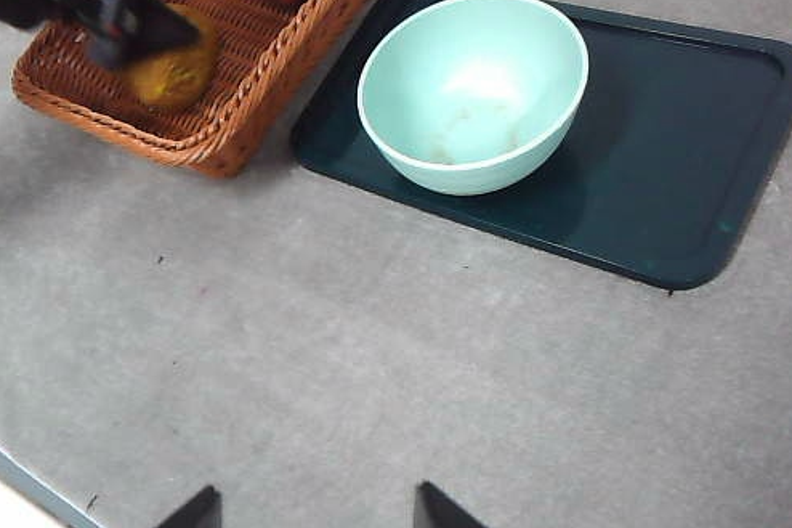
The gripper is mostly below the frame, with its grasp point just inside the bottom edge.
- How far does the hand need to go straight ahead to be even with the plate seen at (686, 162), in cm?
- 29.2 centimeters
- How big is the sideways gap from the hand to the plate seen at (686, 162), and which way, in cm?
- Right by 19.9 centimeters
